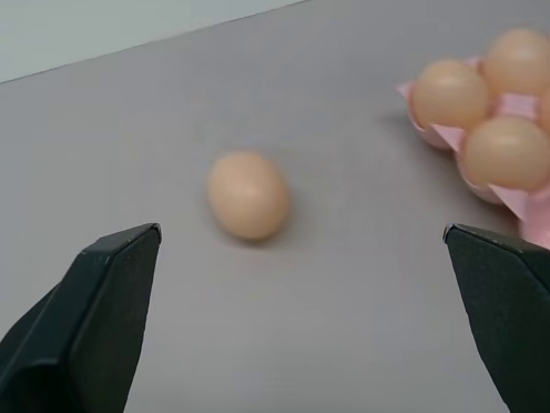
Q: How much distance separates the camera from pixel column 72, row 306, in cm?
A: Approximately 6.3 cm.
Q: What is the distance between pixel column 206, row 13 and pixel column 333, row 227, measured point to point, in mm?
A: Estimated: 219 mm.
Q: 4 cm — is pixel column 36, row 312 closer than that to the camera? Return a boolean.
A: False
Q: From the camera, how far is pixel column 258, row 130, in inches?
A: It's about 10.1 in away.
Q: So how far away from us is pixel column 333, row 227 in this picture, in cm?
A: Maybe 21.6 cm.
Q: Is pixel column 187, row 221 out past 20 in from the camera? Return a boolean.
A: False
